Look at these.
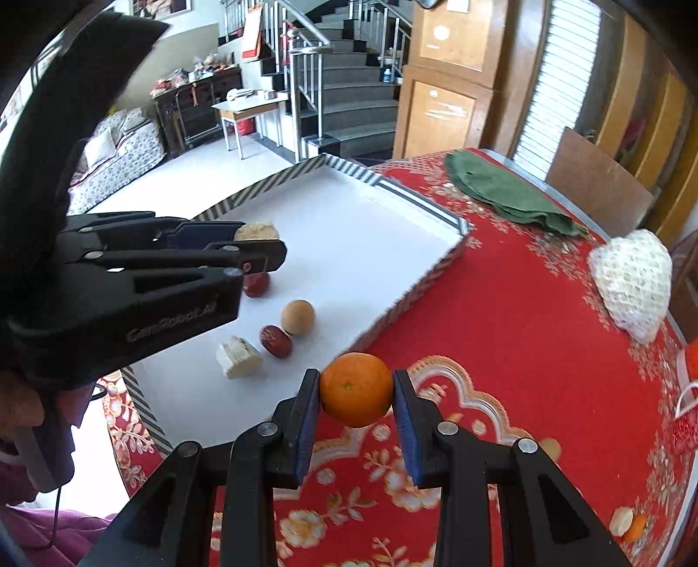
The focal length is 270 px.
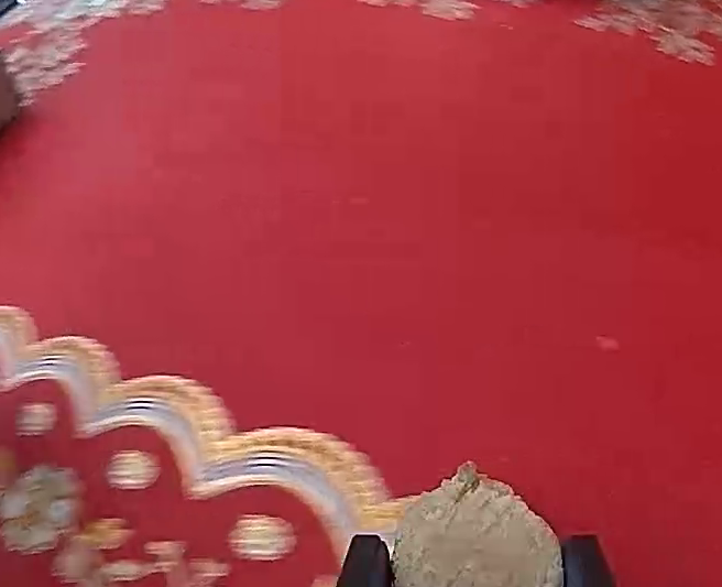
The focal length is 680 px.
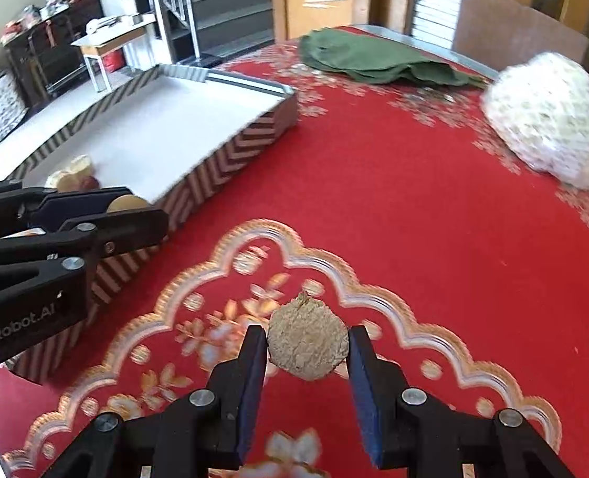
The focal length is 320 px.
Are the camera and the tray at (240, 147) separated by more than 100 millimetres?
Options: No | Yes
Yes
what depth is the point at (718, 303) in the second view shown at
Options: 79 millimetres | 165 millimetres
165 millimetres
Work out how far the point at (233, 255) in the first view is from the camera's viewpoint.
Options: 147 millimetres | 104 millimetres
104 millimetres
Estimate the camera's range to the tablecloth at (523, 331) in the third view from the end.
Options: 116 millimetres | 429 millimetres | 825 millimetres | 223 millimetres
223 millimetres
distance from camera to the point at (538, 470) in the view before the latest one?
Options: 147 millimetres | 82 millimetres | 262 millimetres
147 millimetres
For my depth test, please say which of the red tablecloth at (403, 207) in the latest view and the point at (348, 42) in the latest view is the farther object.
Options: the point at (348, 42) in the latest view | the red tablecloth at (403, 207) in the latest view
the point at (348, 42) in the latest view
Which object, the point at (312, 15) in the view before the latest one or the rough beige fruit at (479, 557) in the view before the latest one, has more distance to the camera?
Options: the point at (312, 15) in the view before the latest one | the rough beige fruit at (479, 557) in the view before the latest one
the point at (312, 15) in the view before the latest one
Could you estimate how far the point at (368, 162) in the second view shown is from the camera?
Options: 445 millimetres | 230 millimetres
230 millimetres
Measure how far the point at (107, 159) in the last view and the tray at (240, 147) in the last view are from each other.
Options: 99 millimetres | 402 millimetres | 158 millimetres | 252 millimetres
158 millimetres
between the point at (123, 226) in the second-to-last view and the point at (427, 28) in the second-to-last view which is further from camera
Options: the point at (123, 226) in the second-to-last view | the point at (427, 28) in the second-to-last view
the point at (427, 28) in the second-to-last view
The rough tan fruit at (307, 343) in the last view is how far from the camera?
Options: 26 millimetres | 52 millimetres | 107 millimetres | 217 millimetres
107 millimetres
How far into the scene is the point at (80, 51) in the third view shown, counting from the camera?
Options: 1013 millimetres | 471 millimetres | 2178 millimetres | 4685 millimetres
2178 millimetres
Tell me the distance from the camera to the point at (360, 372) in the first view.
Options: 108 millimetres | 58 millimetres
108 millimetres
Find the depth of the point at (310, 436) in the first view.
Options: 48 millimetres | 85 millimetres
85 millimetres
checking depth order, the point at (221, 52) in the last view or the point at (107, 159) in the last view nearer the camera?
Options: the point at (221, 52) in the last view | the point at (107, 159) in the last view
the point at (107, 159) in the last view
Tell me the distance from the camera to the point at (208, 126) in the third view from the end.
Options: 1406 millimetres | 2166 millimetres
2166 millimetres
